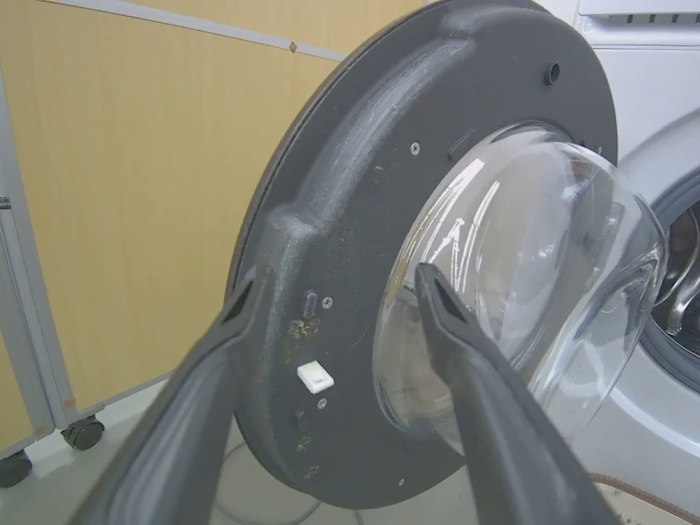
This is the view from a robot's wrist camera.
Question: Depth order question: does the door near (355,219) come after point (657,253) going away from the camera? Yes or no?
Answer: No.

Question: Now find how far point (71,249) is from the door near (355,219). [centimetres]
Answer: It's about 59.9 cm.

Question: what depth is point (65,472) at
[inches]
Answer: Around 26.1 in.

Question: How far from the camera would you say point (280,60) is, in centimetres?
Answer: Somewhere near 73.3 cm.

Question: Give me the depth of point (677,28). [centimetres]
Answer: Its depth is about 37.3 cm.

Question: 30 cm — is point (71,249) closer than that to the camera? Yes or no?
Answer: No.

